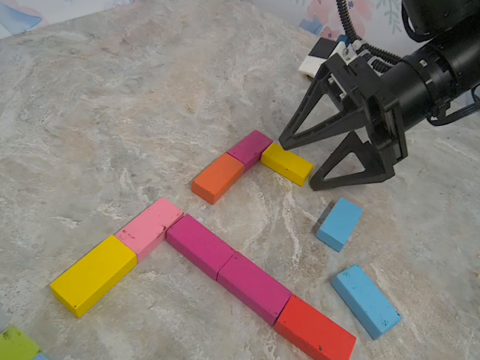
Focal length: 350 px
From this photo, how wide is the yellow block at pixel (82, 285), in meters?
0.035 meters, roughly.
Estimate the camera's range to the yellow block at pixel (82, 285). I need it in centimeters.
Looks like 27.1 centimeters.
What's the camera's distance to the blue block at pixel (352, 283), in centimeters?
Maybe 31.5 centimeters.
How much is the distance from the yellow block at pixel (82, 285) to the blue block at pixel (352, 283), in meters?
Somewhere around 0.227 meters.
